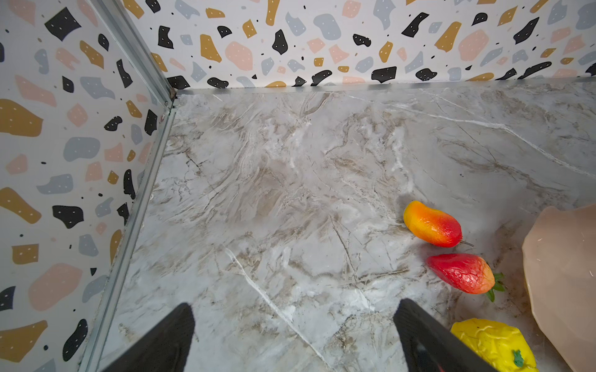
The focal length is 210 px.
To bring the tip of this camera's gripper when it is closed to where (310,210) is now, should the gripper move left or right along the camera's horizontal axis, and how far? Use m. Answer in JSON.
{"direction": "right", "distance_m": 0.029}

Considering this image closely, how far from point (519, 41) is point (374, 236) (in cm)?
50.8

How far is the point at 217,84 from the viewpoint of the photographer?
51.3 centimetres

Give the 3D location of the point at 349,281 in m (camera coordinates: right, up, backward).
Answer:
(0.083, -0.122, -0.313)

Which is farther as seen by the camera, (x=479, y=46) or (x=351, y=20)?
(x=479, y=46)

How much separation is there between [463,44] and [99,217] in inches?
30.54

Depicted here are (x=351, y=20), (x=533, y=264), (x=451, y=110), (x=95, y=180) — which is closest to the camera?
(x=533, y=264)

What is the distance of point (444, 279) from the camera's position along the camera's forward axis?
0.285m

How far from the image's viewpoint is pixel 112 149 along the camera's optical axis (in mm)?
389

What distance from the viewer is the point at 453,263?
0.908 ft

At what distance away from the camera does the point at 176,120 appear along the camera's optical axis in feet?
1.505

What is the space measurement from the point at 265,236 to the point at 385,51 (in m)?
0.444

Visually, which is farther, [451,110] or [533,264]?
[451,110]

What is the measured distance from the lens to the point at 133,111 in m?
0.436

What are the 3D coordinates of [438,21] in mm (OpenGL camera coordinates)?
(280, 316, -406)

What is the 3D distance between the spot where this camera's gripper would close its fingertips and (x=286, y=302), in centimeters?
23.1

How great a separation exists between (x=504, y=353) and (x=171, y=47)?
695mm

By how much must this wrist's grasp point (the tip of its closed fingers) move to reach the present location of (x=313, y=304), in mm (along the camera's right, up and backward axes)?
(28, -97, -208)

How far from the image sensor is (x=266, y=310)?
301mm

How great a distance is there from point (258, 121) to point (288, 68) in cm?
14.3

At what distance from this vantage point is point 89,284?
340 mm

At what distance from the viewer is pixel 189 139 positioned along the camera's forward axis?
1.429 ft

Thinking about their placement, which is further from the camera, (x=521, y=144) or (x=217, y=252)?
(x=521, y=144)

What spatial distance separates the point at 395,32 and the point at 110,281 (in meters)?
0.696

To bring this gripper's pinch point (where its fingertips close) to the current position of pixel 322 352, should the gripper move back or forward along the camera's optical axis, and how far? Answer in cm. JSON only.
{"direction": "forward", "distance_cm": 18.4}

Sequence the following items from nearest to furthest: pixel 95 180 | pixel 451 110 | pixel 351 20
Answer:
pixel 95 180, pixel 351 20, pixel 451 110

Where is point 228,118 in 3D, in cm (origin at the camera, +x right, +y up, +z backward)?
(-14.5, 15.6, -45.6)
